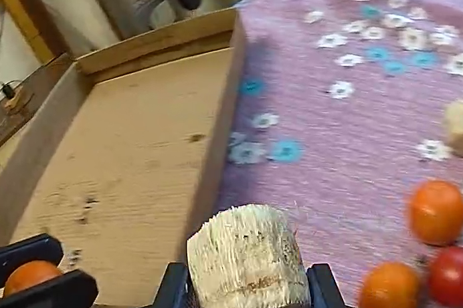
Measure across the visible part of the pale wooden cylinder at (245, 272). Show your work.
Actual size ≈ 3.0 cm
Endpoints: (194, 288), (299, 256)
Apparent size = sqrt((299 - 194)^2 + (288 - 256)^2) = 110 px
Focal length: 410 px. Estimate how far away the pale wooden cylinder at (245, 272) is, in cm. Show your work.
Distance from the camera = focal length * actual size / apparent size = 410 * 3.0 / 110 = 11.2 cm
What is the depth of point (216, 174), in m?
0.27
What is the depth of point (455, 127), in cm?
22.2
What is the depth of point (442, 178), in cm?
22.7
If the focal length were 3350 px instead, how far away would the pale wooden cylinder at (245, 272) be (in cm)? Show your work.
Distance from the camera = focal length * actual size / apparent size = 3350 * 3.0 / 110 = 91.4 cm
